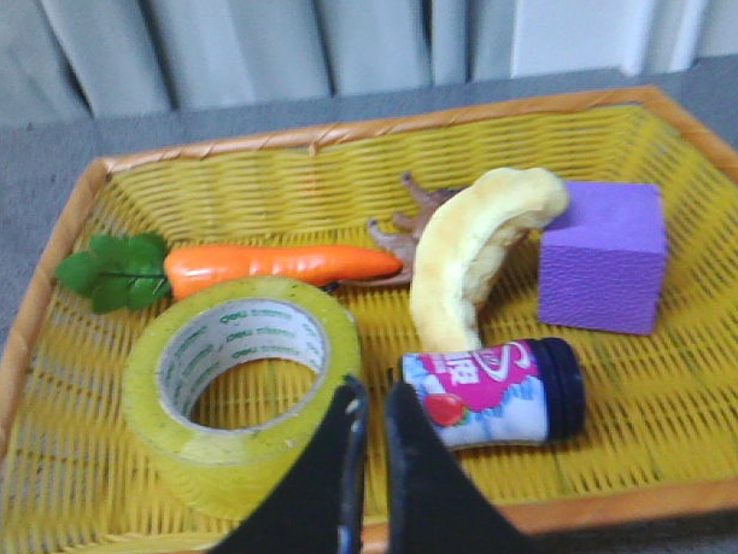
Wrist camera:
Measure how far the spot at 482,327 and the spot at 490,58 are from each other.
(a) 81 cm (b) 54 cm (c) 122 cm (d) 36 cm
d
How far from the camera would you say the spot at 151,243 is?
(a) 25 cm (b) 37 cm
b
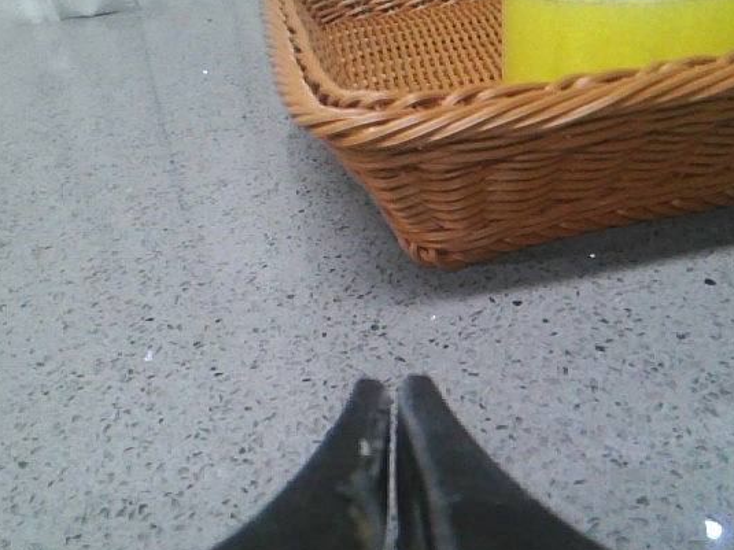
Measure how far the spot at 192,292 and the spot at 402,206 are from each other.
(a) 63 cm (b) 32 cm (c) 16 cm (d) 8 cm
d
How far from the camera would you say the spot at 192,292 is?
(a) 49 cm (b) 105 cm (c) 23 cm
c
